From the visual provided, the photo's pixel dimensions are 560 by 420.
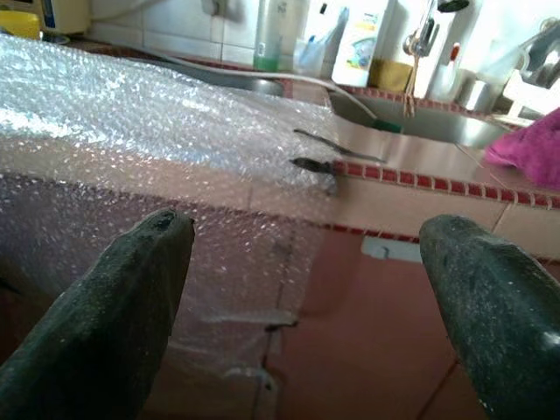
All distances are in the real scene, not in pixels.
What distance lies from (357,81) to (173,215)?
812 mm

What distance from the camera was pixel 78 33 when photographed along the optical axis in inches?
30.34

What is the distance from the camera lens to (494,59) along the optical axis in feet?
2.630

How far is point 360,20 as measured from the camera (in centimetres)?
75.7

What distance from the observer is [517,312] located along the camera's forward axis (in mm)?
61

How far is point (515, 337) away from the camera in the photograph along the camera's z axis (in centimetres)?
6.1

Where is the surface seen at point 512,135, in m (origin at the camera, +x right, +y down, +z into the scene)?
(0.322, -0.097, 0.484)

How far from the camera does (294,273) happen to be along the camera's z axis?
0.446m

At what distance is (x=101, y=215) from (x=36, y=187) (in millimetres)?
77

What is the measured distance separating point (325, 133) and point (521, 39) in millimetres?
675

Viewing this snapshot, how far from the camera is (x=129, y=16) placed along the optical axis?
2.725 feet

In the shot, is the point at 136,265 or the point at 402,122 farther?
the point at 402,122

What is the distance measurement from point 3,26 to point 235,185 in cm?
46.5

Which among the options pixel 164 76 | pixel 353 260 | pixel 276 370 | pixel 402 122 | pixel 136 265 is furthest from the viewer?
pixel 402 122

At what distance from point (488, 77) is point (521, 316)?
92.6 centimetres

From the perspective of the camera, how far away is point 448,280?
8.4cm

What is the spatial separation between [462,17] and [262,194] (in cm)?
71.8

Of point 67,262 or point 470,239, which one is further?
point 67,262

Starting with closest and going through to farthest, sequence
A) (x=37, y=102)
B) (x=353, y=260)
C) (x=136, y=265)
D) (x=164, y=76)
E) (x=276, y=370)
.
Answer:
1. (x=136, y=265)
2. (x=37, y=102)
3. (x=164, y=76)
4. (x=353, y=260)
5. (x=276, y=370)

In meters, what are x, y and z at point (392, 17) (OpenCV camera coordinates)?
(0.263, -0.437, 0.816)

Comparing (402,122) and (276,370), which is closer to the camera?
(276,370)

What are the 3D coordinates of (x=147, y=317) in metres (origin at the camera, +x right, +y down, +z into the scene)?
(-0.026, 0.022, 0.068)

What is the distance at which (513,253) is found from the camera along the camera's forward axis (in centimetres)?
7.0
